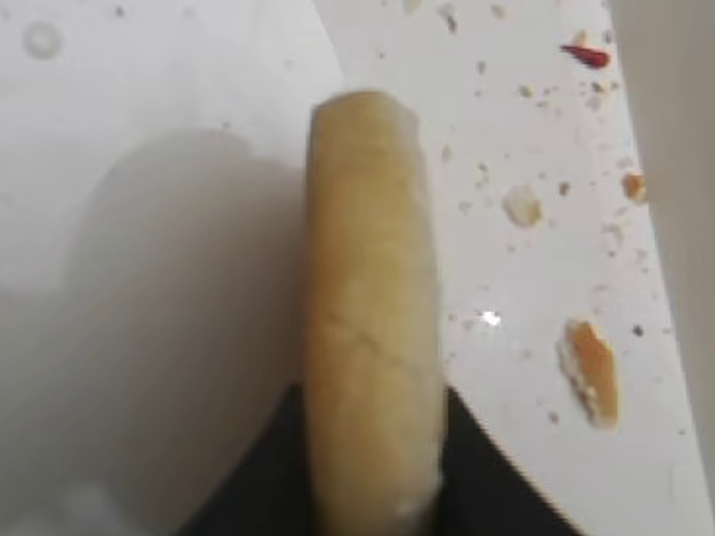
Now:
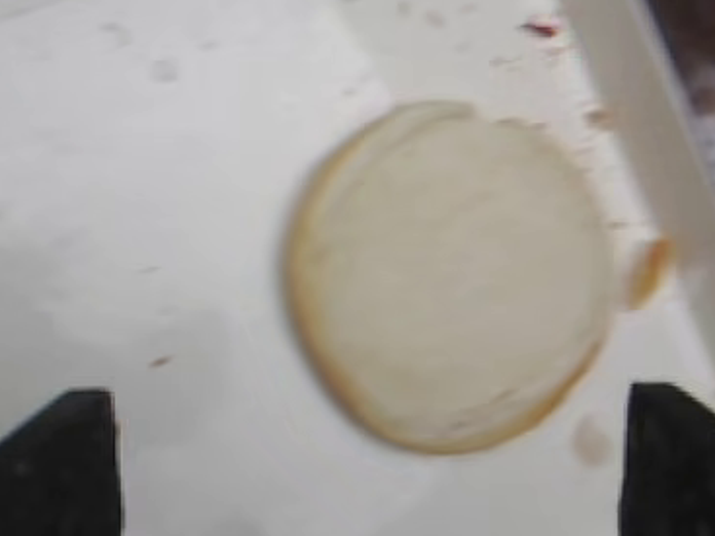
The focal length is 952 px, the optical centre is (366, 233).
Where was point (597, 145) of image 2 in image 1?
[631, 220]
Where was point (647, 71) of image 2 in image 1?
out of view
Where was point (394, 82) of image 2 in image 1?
hidden
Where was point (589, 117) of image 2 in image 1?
[628, 183]
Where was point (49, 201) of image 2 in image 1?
out of view
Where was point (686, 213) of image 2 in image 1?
out of view
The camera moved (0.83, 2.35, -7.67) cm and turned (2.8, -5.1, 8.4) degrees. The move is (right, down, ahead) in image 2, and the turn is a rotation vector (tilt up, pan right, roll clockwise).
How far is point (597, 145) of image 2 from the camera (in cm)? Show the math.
Same point in image 1: (631, 220)
Lens distortion: small
Corrected for the turn = (631, 220) rotated by (-2.8, 5.1, -8.4) degrees = (723, 221)
Disparity in x = 723 - 597 = 126 px
Pixels from centre = 723 - 366 = 357 px
Depth = (focal length · move right - pixels from centre · move ahead) / disparity = (952 · 0.83 - 357 · (-7.67)) / 126 = (790.16 - (-2738.19)) / 126 = 3528.35 / 126 = 28.0 cm
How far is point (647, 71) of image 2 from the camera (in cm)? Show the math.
Same point in image 1: out of view, so can't triangulate
Depth ≈ 26.6 cm
